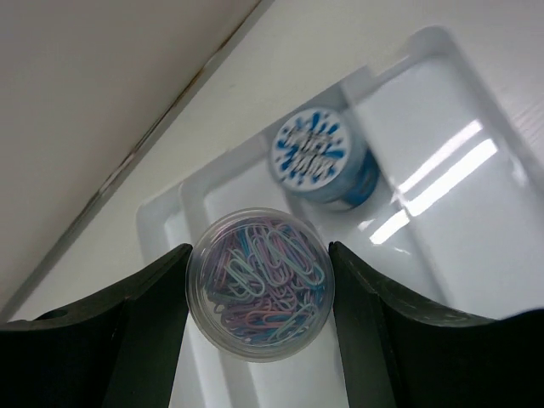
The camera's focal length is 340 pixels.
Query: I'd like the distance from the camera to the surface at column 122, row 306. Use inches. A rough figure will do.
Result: The surface at column 122, row 306 sits about 3in away.
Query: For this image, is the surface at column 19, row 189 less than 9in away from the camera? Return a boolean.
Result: false
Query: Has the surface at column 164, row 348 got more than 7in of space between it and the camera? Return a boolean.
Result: false
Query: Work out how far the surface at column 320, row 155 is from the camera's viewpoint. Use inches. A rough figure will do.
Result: About 9in.
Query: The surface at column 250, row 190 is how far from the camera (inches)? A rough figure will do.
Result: 13in or so.
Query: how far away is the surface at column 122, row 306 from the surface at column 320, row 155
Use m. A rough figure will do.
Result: Estimated: 0.17m.
